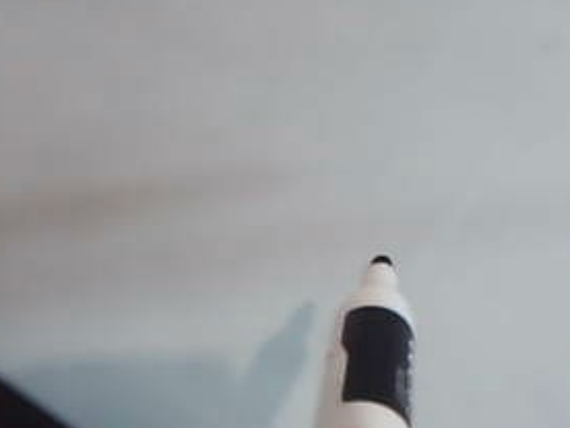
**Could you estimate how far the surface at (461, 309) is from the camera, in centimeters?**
26.7 cm.

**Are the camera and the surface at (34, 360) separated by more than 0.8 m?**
No.

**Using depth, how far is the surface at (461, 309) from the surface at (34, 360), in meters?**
0.186 m.

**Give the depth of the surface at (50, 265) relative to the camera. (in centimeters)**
34.5 cm.

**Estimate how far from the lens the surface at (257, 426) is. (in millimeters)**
335 mm.

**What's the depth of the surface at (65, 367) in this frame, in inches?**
14.6 in.

